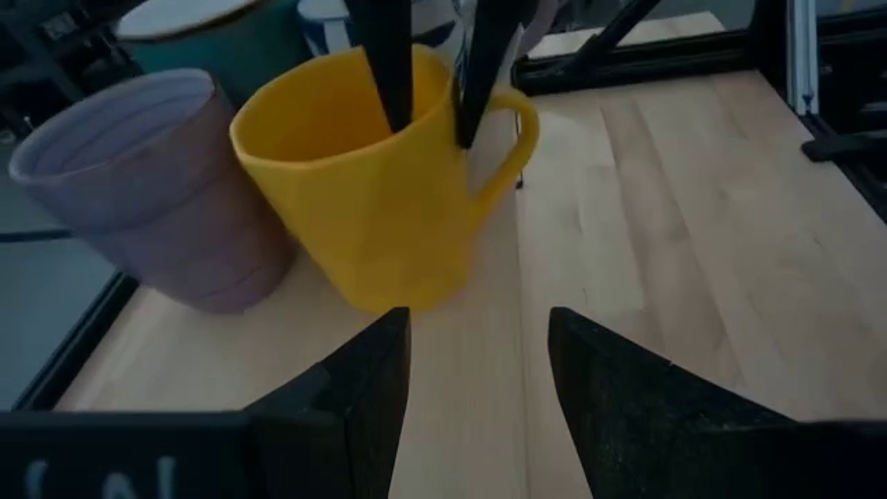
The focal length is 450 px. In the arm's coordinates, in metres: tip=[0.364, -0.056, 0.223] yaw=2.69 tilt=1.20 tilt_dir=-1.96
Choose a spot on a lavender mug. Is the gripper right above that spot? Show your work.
Lavender mug: pixel (153, 180)
Where the gripper would land: (509, 462)
Error right in the image ≈ -0.118 m
Error up in the image ≈ 0.072 m
Image right, in the arm's axes = (cos(yaw), sin(yaw)) = (cos(2.69), sin(2.69)) = (-0.900, 0.436)
Image up, in the arm's axes = (-sin(yaw), cos(yaw)) = (-0.436, -0.900)
Move = error right × image right + error up × image up = -0.118 × (-0.900, 0.436) + 0.072 × (-0.436, -0.900) = (0.075, -0.116) m
Goal = tip + move = (0.364, -0.056) + (0.075, -0.116) = (0.439, -0.172) m
Distance to move = √(0.075² + (-0.116)²) = 0.138 m
Lined up (within 0.02 m)? 0.138 ≥ 0.02, so no
